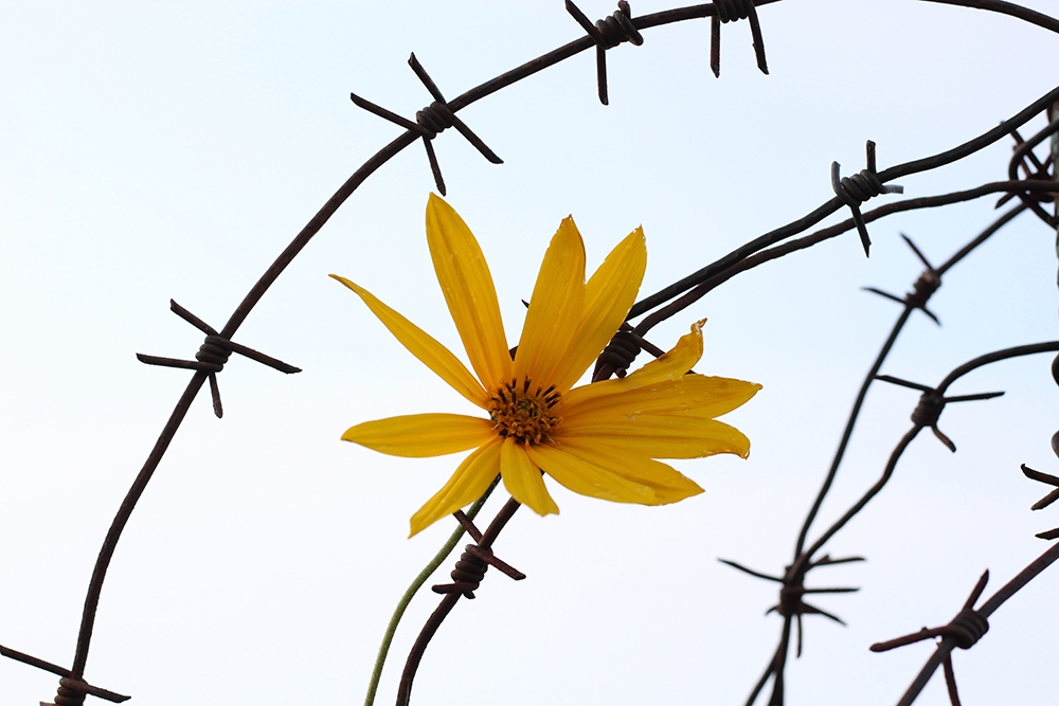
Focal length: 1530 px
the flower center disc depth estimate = 27.5 cm
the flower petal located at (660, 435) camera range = 27.4 cm
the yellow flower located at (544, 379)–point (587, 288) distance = 1.9 cm
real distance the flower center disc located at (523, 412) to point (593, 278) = 3.0 cm
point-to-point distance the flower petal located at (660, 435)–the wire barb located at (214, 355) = 8.6 cm
